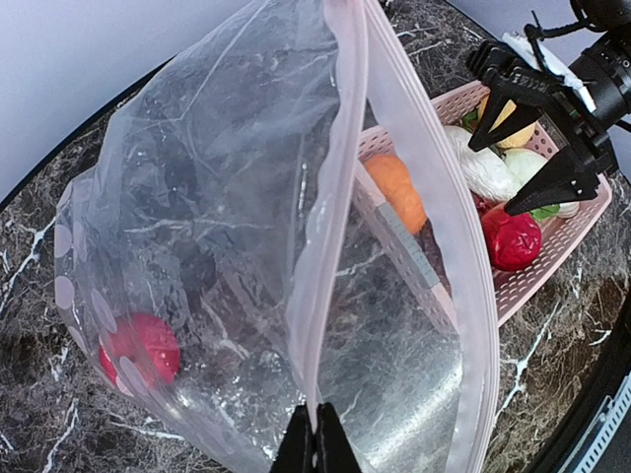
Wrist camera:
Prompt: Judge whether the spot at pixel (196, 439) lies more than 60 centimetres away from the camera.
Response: No.

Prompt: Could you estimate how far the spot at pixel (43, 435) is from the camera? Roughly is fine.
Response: Close to 27 centimetres.

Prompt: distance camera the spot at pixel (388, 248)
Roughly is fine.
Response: 32 centimetres.

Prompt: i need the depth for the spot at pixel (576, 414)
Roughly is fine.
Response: That's 30 centimetres.

